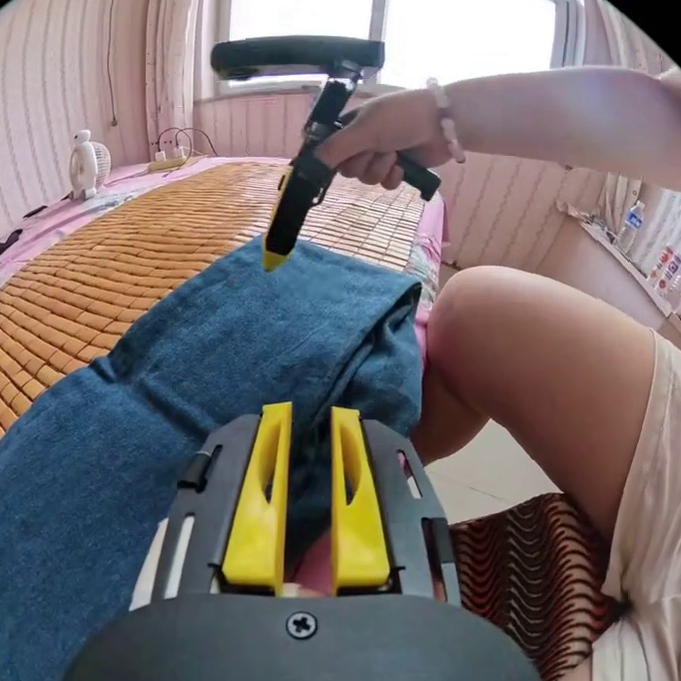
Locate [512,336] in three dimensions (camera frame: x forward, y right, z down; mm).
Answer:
(290, 193, -13)

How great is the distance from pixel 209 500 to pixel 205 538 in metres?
0.013

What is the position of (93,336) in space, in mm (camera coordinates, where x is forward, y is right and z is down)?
(291, -327, -25)

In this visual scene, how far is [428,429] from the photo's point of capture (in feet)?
1.395

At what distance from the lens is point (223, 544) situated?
5.3cm

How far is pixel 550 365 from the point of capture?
0.251 meters

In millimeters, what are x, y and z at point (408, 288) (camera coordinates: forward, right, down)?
(335, 81, -64)

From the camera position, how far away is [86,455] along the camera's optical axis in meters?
0.153

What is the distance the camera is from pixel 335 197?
2.520 feet

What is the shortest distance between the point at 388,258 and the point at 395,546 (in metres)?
0.487

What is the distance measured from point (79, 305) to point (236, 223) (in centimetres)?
35.0

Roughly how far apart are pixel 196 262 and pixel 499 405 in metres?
0.496

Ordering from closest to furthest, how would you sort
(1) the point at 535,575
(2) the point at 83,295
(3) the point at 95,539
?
(3) the point at 95,539 < (1) the point at 535,575 < (2) the point at 83,295

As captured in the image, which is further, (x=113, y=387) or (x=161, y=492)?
(x=113, y=387)

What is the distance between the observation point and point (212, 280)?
1.045 ft

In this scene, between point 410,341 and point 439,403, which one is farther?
point 439,403

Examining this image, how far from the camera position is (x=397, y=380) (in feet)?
0.758

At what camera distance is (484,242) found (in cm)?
180.0

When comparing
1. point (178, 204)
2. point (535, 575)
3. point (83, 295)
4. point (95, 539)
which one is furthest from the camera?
point (178, 204)

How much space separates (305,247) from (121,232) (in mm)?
506

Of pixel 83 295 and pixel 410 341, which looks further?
pixel 83 295

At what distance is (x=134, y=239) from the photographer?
0.513 meters

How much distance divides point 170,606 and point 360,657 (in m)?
0.040
